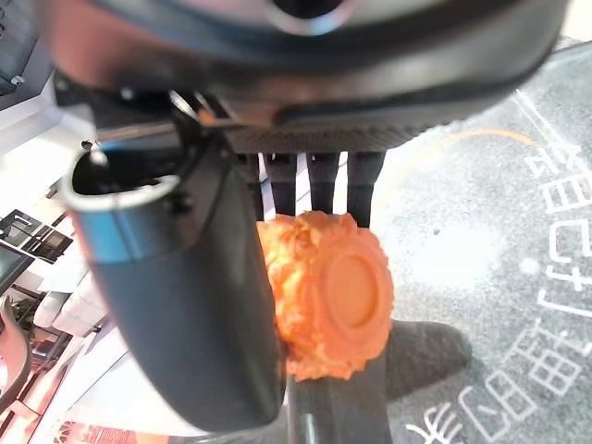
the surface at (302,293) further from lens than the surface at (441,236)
No
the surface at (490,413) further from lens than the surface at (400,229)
No
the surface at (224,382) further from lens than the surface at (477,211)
No
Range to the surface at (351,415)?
145 mm
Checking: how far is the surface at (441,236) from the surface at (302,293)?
105 mm
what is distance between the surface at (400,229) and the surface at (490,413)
113 mm
